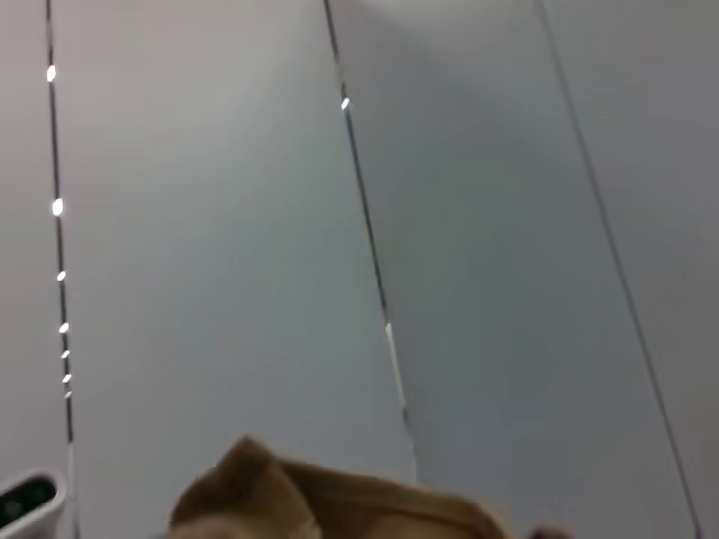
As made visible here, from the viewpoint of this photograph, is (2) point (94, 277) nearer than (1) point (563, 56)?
No

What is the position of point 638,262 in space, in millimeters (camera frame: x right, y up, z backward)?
(236, 8, -597)

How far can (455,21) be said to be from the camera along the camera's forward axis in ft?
2.672

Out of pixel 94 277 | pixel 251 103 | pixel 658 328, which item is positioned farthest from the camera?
pixel 251 103

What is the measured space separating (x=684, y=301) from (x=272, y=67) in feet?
2.191

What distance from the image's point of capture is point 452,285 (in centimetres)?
82.2

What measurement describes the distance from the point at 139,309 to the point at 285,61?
1.423 ft

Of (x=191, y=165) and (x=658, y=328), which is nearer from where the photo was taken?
(x=658, y=328)

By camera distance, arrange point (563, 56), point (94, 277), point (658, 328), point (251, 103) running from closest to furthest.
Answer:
point (658, 328) → point (563, 56) → point (94, 277) → point (251, 103)

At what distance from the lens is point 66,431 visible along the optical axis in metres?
0.732

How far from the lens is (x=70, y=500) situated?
2.338 ft

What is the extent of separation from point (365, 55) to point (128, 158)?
0.366 m

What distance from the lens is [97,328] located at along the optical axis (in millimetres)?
776

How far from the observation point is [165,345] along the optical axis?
80.2 centimetres

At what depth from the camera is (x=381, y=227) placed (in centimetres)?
95.3

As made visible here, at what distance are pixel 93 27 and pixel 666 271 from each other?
2.472 ft

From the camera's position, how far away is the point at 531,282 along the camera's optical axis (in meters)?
0.710

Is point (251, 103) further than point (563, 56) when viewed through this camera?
Yes

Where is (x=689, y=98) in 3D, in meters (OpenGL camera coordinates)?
(0.259, 0.139, -0.553)

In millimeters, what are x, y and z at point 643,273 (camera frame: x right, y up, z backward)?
(238, -2, -592)

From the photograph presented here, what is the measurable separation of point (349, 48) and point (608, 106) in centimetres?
50.3

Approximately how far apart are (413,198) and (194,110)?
12.47 inches

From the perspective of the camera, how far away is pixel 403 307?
0.906 meters
